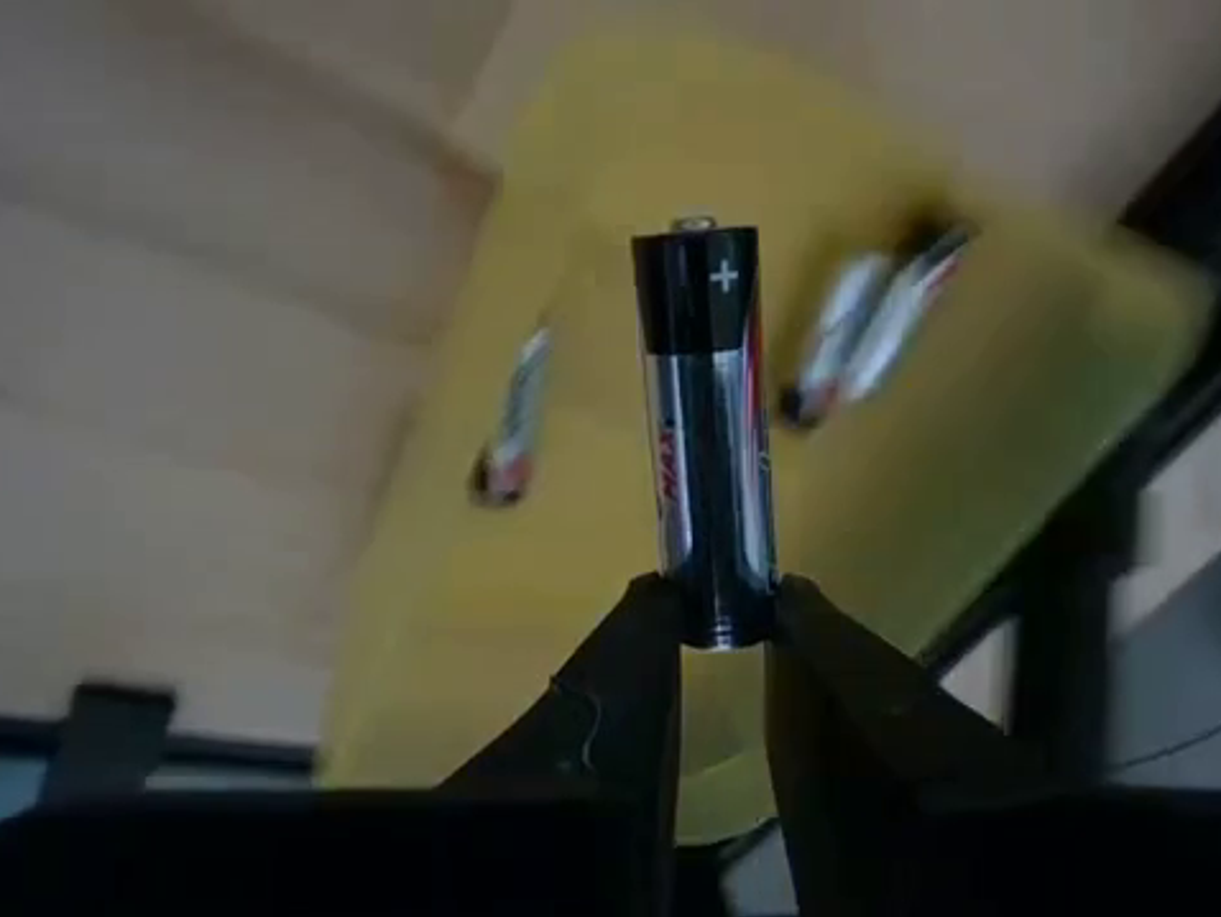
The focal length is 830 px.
**Question:** The black-and-silver battery length?
**Answer:** Approx. 4.8cm

**Question:** What's the actual width across the black-and-silver battery?
**Answer:** Approx. 1.3cm

**Question:** What's the distance from my viewpoint to the tray?
**Answer:** Approx. 24.7cm

